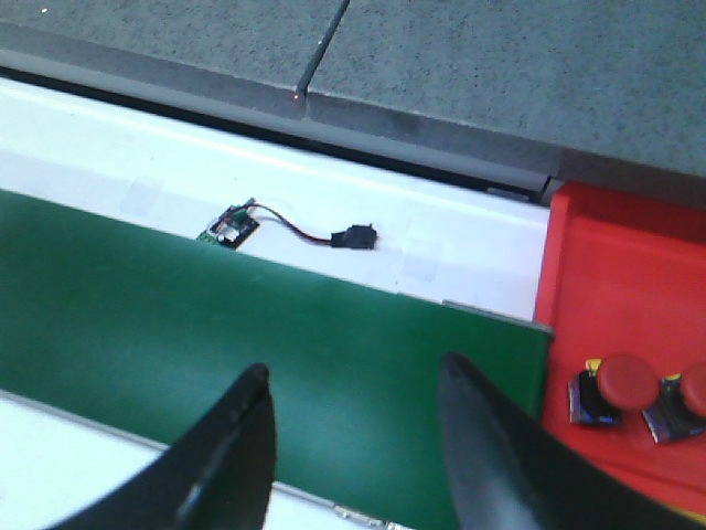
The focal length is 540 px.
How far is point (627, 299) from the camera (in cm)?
46.2
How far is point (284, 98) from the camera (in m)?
0.47
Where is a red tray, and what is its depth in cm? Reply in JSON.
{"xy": [623, 267], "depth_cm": 47.6}
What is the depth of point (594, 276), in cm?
47.3
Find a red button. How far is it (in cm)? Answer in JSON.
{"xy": [629, 383], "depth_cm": 35.1}
